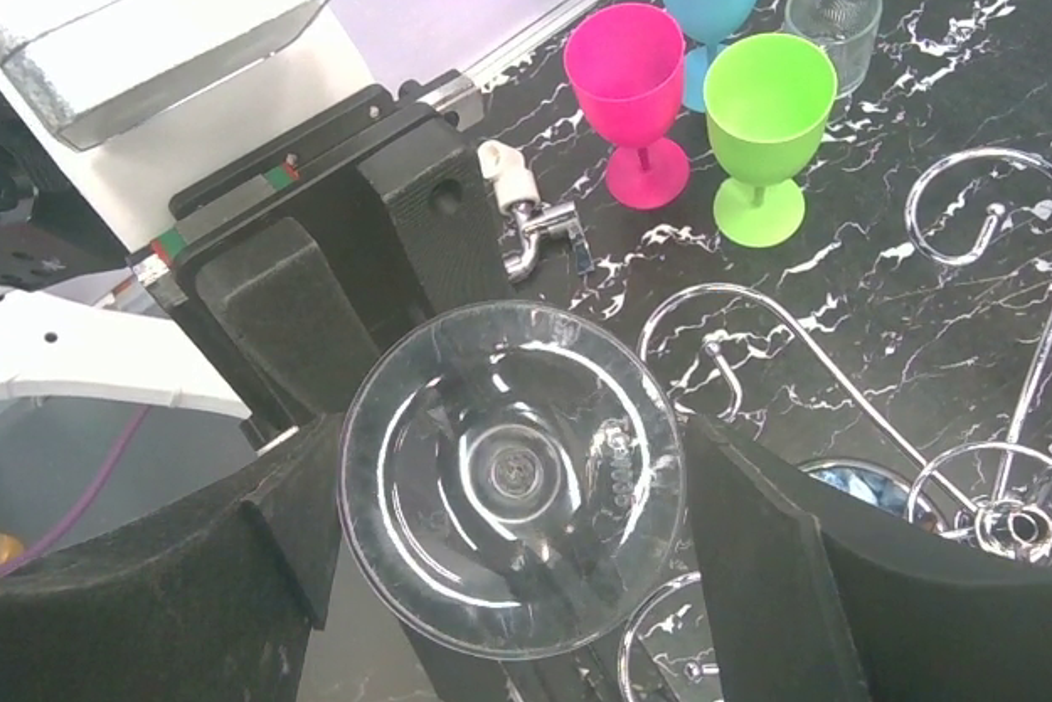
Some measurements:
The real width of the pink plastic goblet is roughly 6.8 cm.
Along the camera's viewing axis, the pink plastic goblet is 53.0 cm out.
